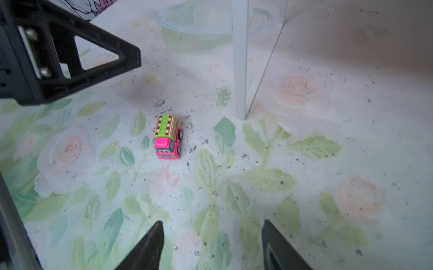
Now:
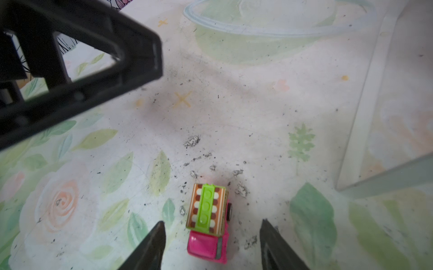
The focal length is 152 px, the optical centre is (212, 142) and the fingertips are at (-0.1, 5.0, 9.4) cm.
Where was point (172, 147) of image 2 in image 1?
[146, 107]
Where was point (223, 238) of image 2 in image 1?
[175, 142]
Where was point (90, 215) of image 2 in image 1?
[92, 153]
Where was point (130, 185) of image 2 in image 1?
[119, 132]
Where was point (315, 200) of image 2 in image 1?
[227, 124]
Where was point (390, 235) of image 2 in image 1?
[258, 134]
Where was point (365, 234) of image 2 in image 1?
[248, 135]
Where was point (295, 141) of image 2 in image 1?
[220, 97]
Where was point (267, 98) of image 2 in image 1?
[207, 74]
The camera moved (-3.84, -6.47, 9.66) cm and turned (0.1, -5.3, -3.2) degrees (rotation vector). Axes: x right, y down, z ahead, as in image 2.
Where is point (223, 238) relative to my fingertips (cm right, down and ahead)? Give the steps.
Same point in image 1: (175, 142)
Lens distortion: small
Corrected for the turn = (175, 142) rotated by (-0.1, 5.3, 3.2) degrees = (190, 141)
Parallax in y = 141 − 238 = -97 px
Pixels from centre = 141 − 142 = -1 px
Depth = (focal length × move down − pixels from centre × move ahead) / parallax = (152 × (-6.47) − (-1) × 9.66) / (-97) = (-983.44 − (-9.66)) / (-97) = -973.78 / (-97) = 10.0 cm
Right of the camera ≈ 0.7 cm
Down from the camera ≈ 5.9 cm
Offset = (right, down, depth) − fingertips = (0.7, 5.9, 10.0) − (-0.1, 5.0, 9.4) = (0.8, 0.9, 0.6) cm
Is that point where the fingertips would close? maybe
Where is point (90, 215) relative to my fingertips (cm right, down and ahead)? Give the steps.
Same point in image 1: (92, 153)
Lens distortion: small
Corrected for the turn = (92, 153) rotated by (-0.1, 5.3, 3.2) degrees = (113, 147)
Parallax in y = 147 − 215 = -68 px
Pixels from centre = 147 − 142 = 5 px
Depth = (focal length × move down − pixels from centre × move ahead) / parallax = (152 × (-6.47) − 5 × 9.66) / (-68) = (-983.44 − 48.3) / (-68) = -1031.74 / (-68) = 15.2 cm
Right of the camera ≈ -12.3 cm
Down from the camera ≈ 6.8 cm
Offset = (right, down, depth) − fingertips = (-12.3, 6.8, 15.2) − (-0.1, 5.0, 9.4) = (-12.2, 1.8, 5.8) cm
Is that point where the fingertips would close? no
